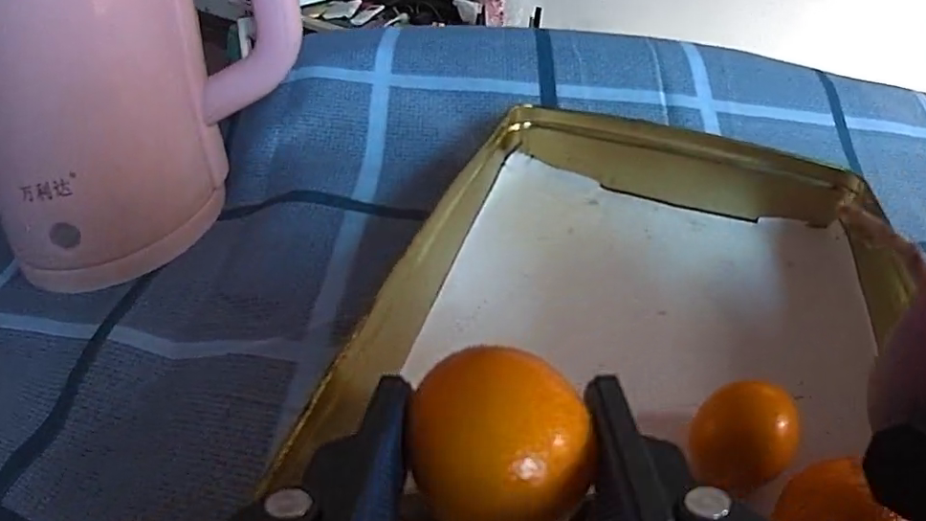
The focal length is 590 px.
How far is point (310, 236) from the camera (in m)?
0.272
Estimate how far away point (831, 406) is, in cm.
20.0
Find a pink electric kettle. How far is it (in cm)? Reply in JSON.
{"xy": [97, 106], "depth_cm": 20.7}
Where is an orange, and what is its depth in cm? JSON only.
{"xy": [501, 439], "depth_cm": 9.4}
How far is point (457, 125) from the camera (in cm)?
34.2
